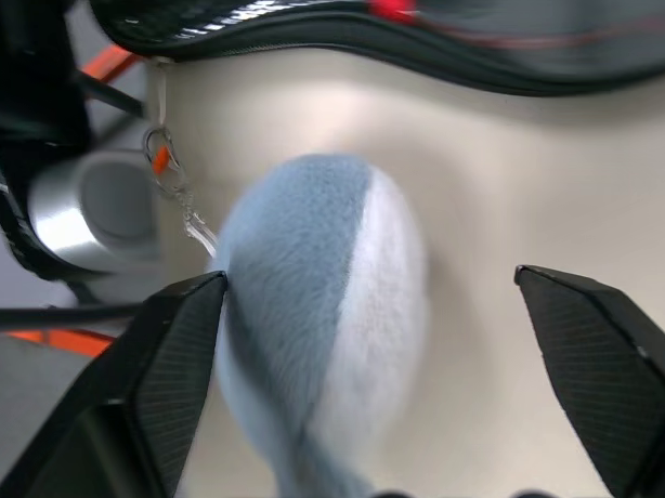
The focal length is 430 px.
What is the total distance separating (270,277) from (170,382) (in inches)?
1.17

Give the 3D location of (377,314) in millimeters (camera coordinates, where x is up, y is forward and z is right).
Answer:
(-13, 87, 9)

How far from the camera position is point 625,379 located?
0.07 metres

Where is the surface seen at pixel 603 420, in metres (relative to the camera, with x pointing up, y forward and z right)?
(-0.030, 0.074, 0.047)

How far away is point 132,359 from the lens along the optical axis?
0.06 meters

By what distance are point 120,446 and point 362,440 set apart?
43mm

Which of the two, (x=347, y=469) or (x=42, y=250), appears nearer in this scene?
(x=347, y=469)

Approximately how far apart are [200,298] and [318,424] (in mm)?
33

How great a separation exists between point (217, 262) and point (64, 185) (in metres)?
0.21

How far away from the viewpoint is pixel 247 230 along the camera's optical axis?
0.10m

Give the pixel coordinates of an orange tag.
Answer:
(160,154)

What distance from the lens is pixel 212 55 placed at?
0.585 ft

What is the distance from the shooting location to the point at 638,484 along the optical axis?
66 mm

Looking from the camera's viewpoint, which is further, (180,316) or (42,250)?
(42,250)

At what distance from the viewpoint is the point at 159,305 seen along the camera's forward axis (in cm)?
7.6

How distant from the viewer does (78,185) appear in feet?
0.83

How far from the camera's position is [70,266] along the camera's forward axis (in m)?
0.29
